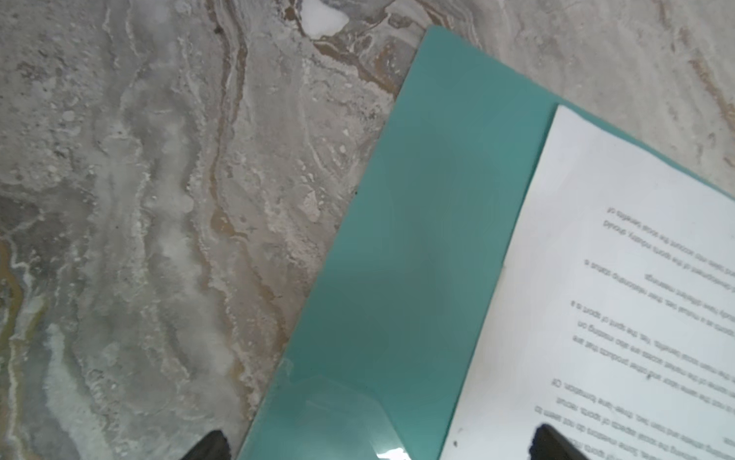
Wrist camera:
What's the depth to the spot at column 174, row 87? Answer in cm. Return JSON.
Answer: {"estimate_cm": 14}
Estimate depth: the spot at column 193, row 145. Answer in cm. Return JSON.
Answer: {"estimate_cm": 13}
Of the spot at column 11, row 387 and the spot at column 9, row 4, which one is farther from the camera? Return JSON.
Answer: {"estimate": "spot at column 9, row 4"}
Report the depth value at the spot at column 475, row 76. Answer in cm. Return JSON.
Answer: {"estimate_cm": 15}
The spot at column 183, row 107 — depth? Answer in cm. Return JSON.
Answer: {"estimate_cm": 13}
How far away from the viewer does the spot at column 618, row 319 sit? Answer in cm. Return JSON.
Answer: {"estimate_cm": 14}
